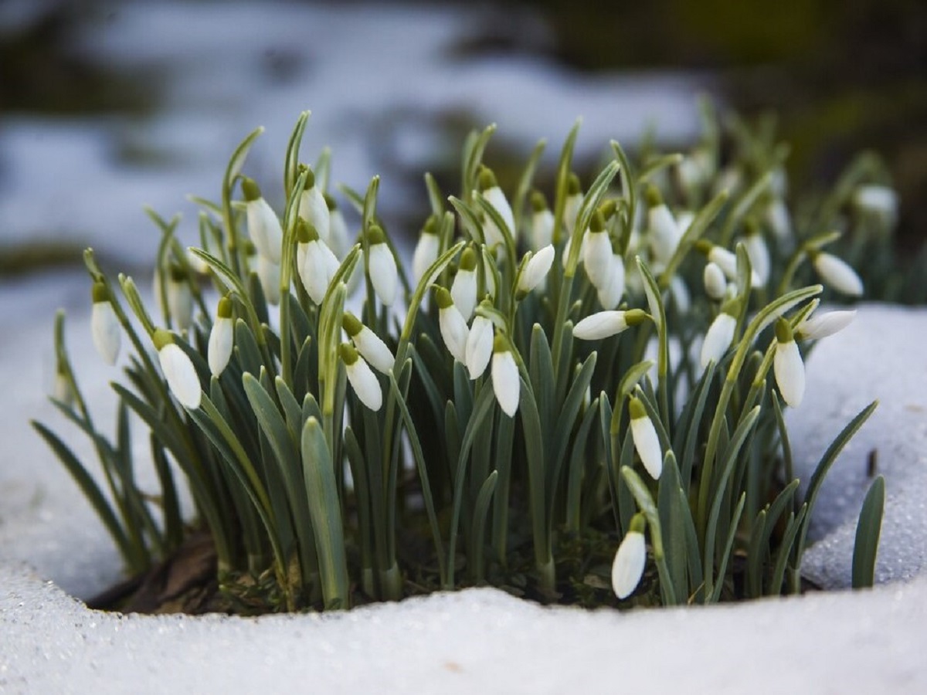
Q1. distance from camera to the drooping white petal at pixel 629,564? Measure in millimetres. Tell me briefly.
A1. Maybe 411 millimeters.

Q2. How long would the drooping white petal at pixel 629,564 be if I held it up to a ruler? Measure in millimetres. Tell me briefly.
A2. 18 millimeters end to end.

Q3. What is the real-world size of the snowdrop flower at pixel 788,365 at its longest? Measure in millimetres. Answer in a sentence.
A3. I'd say 24 millimeters.

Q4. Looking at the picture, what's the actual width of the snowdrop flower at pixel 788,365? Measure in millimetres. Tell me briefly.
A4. About 8 millimeters.

